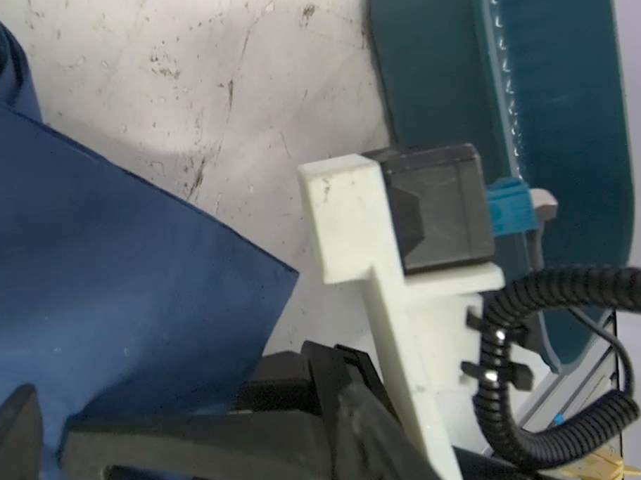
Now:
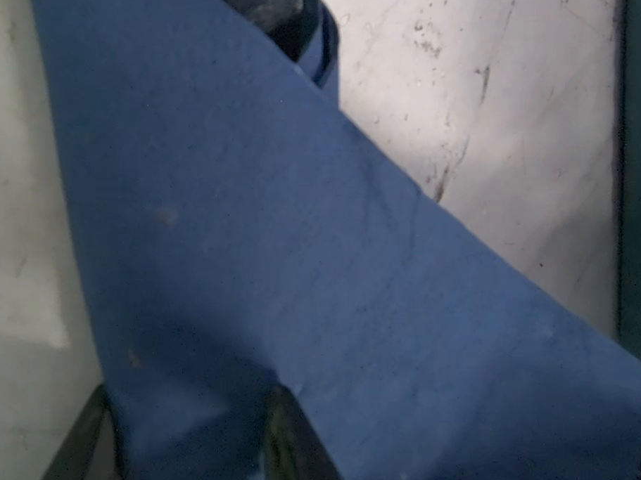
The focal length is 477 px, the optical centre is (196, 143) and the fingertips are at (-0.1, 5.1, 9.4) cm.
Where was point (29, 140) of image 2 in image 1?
out of view
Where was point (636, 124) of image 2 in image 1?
[395, 111]
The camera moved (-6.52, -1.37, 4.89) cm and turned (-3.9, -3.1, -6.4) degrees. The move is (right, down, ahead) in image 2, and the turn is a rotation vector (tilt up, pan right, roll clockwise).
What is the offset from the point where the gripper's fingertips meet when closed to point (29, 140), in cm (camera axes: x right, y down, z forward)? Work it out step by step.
Match in image 1: out of view, so can't triangulate
Estimated depth ≈ 8.4 cm
Right of the camera = (x - centre x) · depth / focal length = (29 - 196) · 8.4 / 477 = -2.9 cm
Down from the camera = (y - centre y) · depth / focal length = (140 - 143) · 8.4 / 477 = -0.1 cm
From the fingertips = (right, down, depth) - fingertips = (-2.9, -0.1, 8.4) - (-0.1, 5.1, 9.4) = (-2.8, -5.2, -1.0) cm
If I closed now, would that point be between the fingertips? no
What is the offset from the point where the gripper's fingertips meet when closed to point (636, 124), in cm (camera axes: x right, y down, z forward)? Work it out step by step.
Match in image 1: (395, 111)
Lens distortion: small
Corrected for the turn = (395, 111) rotated by (3.9, 3.1, 6.4) degrees = (431, 102)
Shift in x = 431 - 636 = -205 px
Pixels from centre = 431 - 196 = 235 px
Depth = (focal length · move right - pixels from centre · move ahead) / shift = (477 · (-6.52) - 235 · 4.89) / (-205) = (-3110.04 - 1149.15) / (-205) = -4259.19 / (-205) = 20.8 cm
Right of the camera = (x - centre x) · depth / focal length = (636 - 196) · 20.8 / 477 = 19.2 cm
Down from the camera = (y - centre y) · depth / focal length = (124 - 143) · 20.8 / 477 = -0.8 cm
From the fingertips = (right, down, depth) - fingertips = (19.2, -0.8, 20.8) - (-0.1, 5.1, 9.4) = (19.3, -5.9, 11.4) cm
If I closed now, would that point be between the fingertips? no
